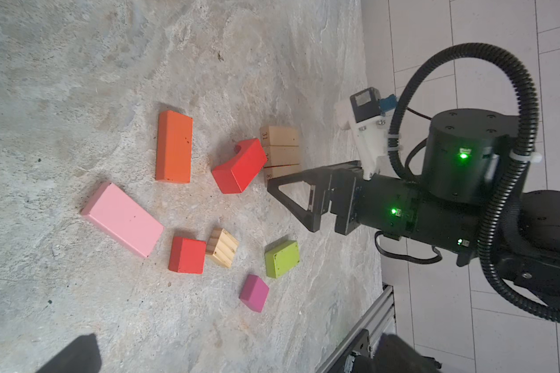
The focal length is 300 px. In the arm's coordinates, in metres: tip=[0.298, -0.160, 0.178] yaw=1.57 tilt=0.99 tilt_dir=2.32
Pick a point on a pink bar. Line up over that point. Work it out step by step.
Pink bar: at (114, 213)
Where the gripper would land: (50, 284)
Gap right in the image ≈ 0.035 m
Gap up in the image ≈ 0.046 m
Image right, in the arm's axes = (cos(yaw), sin(yaw)) = (cos(1.57), sin(1.57)) = (0.001, 1.000)
Image up, in the arm's axes = (-sin(yaw), cos(yaw)) = (-1.000, 0.001)
Move = gap right × image right + gap up × image up = 0.035 × (0.001, 1.000) + 0.046 × (-1.000, 0.001) = (-0.046, 0.035) m
Target = tip + move = (0.298, -0.160) + (-0.046, 0.035) = (0.252, -0.125) m
Length of the move = √((-0.046)² + 0.035²) = 0.058 m
Already lined up (within 0.02 m)? 0.058 ≥ 0.02, so no
